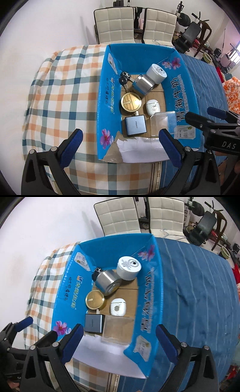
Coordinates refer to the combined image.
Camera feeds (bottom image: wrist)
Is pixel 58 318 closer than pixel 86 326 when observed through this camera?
Yes

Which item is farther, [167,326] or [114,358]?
[167,326]

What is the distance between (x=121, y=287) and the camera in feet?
0.965

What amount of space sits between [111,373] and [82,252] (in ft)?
1.392

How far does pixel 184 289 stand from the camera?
24.7 cm

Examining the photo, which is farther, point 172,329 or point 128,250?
point 128,250

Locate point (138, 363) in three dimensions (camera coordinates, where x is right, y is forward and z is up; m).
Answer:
(0.044, 0.167, -0.146)

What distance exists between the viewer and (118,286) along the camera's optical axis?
0.280m

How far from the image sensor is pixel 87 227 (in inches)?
29.28

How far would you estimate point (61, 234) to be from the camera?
0.483 metres

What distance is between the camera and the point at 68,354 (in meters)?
0.067

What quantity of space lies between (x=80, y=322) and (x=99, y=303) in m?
0.091

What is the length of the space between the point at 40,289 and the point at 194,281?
74.0 cm

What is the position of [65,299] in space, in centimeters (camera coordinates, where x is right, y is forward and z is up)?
(-15.7, 23.6, -0.3)

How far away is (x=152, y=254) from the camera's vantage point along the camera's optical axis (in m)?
0.199

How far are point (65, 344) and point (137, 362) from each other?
17.4cm

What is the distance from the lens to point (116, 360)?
185 millimetres
